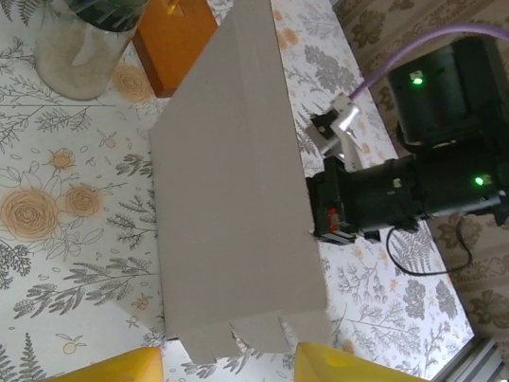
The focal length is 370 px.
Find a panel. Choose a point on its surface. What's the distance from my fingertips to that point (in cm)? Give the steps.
Where the fingertips would meet: pixel (229, 363), depth ≈ 9.4 cm
Panel: pixel (234, 199), depth ≈ 22.6 cm
Forward = object depth − fingertip depth = 22.6 − 9.4 = 13.2 cm
Right of the fingertips ≈ 0.5 cm
Down from the fingertips ≈ -5.2 cm
Total distance = √(forward² + right² + down²) = √(13.2² + 0.5² + (-5.2)²) = 14.2 cm
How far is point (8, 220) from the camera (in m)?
0.27
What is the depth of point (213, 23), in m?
0.45
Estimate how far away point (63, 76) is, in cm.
30.3
